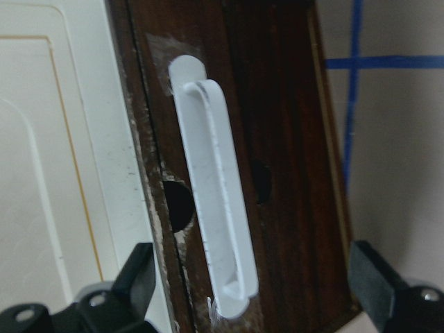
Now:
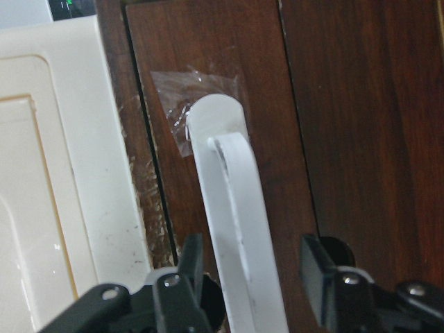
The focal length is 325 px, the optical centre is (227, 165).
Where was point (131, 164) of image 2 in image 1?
[130, 99]
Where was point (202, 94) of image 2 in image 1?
[178, 54]
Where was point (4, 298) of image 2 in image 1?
[22, 201]
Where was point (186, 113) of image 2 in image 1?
[168, 65]
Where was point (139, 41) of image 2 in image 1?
[135, 10]
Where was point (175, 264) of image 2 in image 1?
[161, 174]
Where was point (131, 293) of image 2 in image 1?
[127, 197]
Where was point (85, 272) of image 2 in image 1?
[91, 181]
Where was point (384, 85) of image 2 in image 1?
[283, 66]
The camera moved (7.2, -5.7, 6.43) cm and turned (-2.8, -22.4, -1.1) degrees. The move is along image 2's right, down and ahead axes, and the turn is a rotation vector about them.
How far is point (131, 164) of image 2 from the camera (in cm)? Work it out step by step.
In image 1: (130, 99)
Lens distortion: small
Without the rotation = (130, 99) rotated by (2.8, 22.4, 1.1) degrees = (261, 84)
Shift in x = 261 - 131 = 130 px
Pixels from centre = 261 - 227 = 34 px
Depth = (focal length · move right - pixels from centre · move ahead) / shift = (325 · 7.2 - 34 · 6.43) / 130 = (2340 - 218.62) / 130 = 2121.38 / 130 = 16.3 cm
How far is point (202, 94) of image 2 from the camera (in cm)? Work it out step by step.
In image 1: (178, 54)
Lens distortion: small
Without the rotation = (178, 54) rotated by (2.8, 22.4, 1.1) degrees = (310, 34)
Shift in x = 310 - 202 = 108 px
Pixels from centre = 310 - 227 = 83 px
Depth = (focal length · move right - pixels from centre · move ahead) / shift = (325 · 7.2 - 83 · 6.43) / 108 = (2340 - 533.69) / 108 = 1806.31 / 108 = 16.7 cm
